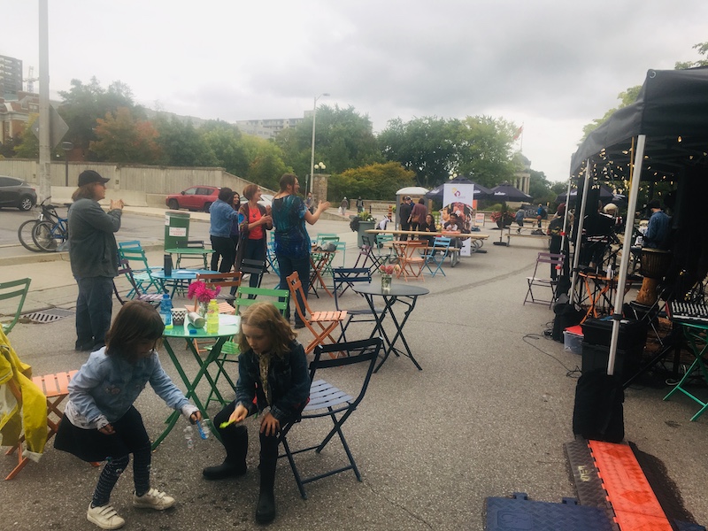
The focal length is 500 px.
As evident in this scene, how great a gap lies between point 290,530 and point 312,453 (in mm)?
810

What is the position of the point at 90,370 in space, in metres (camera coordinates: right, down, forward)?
(-1.31, 0.52, 2.49)

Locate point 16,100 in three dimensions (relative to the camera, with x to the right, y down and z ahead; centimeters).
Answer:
(-4685, -2290, 6938)

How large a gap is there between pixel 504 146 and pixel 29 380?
6047 centimetres

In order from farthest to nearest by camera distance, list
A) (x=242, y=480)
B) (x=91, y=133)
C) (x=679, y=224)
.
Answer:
1. (x=91, y=133)
2. (x=679, y=224)
3. (x=242, y=480)

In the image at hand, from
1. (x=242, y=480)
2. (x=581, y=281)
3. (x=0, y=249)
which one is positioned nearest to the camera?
(x=242, y=480)

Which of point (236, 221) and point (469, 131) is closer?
point (236, 221)

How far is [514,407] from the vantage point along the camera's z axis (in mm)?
4238

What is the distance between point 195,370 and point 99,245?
1.51 m

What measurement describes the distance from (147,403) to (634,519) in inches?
135

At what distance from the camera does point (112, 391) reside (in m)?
2.54

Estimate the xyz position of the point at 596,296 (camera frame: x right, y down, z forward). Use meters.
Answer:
(3.44, 0.44, 7.07)

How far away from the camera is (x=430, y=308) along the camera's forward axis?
7922mm

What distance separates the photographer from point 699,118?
11.2 feet

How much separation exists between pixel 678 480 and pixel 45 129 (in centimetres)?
1209

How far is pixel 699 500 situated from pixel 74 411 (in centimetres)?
355

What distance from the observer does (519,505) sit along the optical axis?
283 centimetres

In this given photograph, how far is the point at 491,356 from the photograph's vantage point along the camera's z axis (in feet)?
18.5

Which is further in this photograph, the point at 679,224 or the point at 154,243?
the point at 154,243

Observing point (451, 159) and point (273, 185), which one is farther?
point (451, 159)

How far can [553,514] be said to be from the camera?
2756mm

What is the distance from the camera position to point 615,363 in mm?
4316

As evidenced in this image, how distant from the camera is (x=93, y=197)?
480 centimetres
